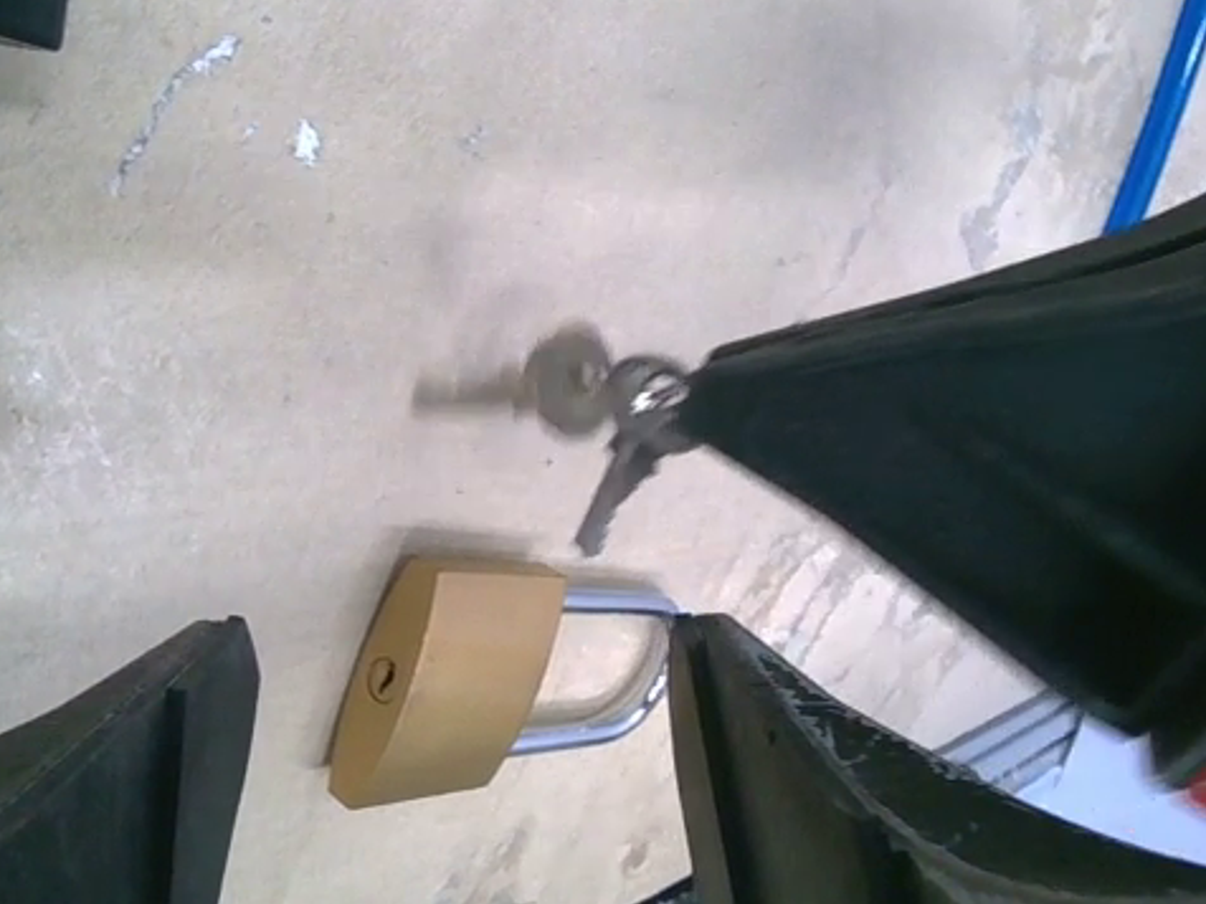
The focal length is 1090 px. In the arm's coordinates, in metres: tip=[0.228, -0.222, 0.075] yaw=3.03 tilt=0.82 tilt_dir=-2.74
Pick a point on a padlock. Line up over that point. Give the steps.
Padlock: at (442, 715)
Going straight down, the gripper lands at: (211, 464)
Gap right in the image ≈ 0.038 m
Gap up in the image ≈ -0.068 m
Image right, in the arm's axes = (cos(yaw), sin(yaw)) = (cos(3.03), sin(3.03)) = (-0.994, 0.111)
Image up, in the arm's axes = (-sin(yaw), cos(yaw)) = (-0.111, -0.994)
Move = gap right × image right + gap up × image up = 0.038 × (-0.994, 0.111) + (-0.068) × (-0.111, -0.994) = (-0.030, 0.072) m
New position = tip + move = (0.228, -0.222) + (-0.030, 0.072) = (0.198, -0.150) m
Length of the move = √((-0.030)² + 0.072²) = 0.078 m
Lined up before moving (within 0.02 m)? 0.078 ≥ 0.02, so no
